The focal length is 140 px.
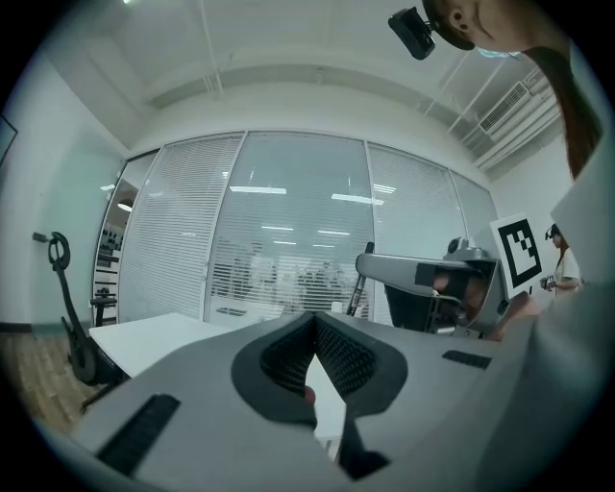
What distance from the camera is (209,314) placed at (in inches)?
29.33

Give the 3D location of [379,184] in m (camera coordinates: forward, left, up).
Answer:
(1.034, -0.554, 0.466)

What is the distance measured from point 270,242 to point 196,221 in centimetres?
57.9

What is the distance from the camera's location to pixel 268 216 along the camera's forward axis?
91.6 centimetres

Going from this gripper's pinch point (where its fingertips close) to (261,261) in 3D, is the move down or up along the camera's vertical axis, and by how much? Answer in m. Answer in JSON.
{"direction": "down", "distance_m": 0.056}

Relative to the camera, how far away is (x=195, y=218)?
87.6 cm

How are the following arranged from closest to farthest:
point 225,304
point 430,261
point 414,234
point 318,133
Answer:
point 430,261 → point 225,304 → point 414,234 → point 318,133

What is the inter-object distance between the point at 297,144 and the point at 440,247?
1480mm

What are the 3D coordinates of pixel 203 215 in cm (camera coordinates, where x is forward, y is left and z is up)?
(88.6, 74.8, 20.0)

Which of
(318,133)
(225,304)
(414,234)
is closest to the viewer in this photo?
(225,304)

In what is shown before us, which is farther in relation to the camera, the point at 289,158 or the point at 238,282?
the point at 289,158

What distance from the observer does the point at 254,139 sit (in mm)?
1070

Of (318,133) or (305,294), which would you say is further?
(318,133)

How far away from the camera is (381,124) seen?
4.073 ft

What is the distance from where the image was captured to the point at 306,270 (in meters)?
0.853

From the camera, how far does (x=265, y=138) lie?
107.9cm

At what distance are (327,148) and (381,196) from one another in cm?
60.6

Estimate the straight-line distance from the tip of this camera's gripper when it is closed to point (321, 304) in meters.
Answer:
0.768

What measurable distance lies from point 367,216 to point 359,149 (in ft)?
2.205

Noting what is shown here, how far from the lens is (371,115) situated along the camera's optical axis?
126.7 centimetres

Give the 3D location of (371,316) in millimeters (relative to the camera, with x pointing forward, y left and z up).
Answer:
(809, -390, -456)

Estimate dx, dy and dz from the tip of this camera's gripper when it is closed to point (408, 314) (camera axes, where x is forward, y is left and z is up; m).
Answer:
(0.025, -0.105, -0.027)

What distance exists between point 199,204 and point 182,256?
39.5cm

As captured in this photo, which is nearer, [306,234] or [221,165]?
[306,234]

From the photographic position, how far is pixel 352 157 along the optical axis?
3.562 ft

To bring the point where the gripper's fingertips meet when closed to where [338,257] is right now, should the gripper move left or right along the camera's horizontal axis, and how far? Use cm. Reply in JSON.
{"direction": "right", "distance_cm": 17.7}

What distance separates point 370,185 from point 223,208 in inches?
42.89
